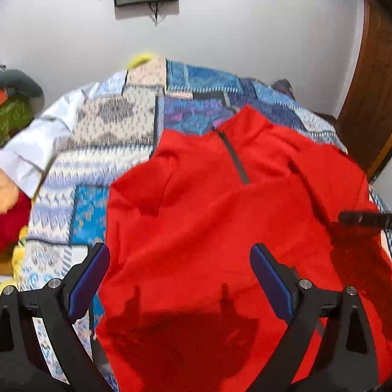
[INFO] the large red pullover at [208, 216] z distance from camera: 260 millimetres.
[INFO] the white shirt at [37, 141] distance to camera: 338 millimetres.
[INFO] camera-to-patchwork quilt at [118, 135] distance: 380 millimetres.
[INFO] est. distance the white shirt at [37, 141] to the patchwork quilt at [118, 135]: 241 millimetres.
